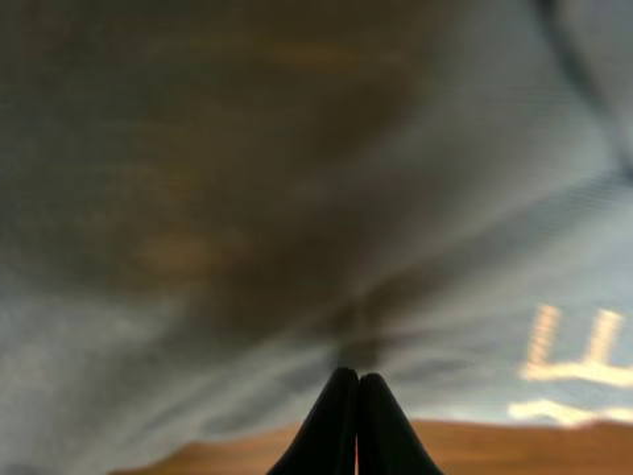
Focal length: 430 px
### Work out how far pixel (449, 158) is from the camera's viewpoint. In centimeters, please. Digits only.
7

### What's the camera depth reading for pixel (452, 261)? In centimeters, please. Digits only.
8

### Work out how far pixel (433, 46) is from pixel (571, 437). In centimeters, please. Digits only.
11

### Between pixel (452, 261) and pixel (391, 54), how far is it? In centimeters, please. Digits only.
4

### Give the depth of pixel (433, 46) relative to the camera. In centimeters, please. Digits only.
6

